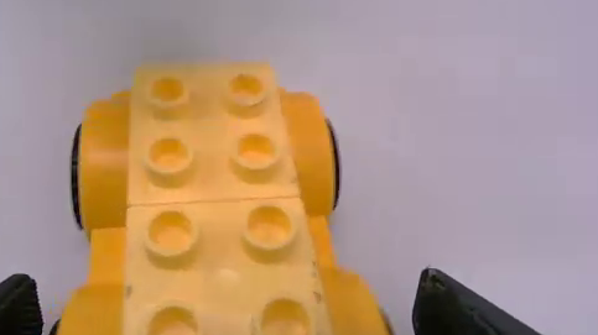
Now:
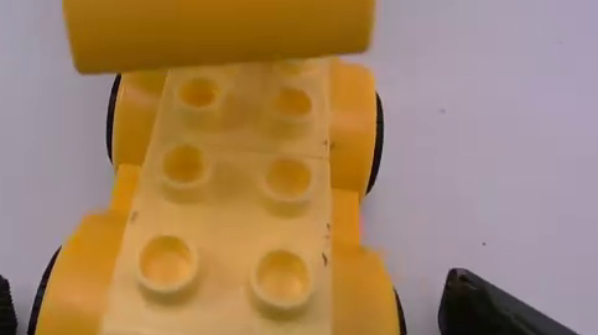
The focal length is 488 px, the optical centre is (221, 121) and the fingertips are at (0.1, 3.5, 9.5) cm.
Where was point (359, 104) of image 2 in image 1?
[313, 134]
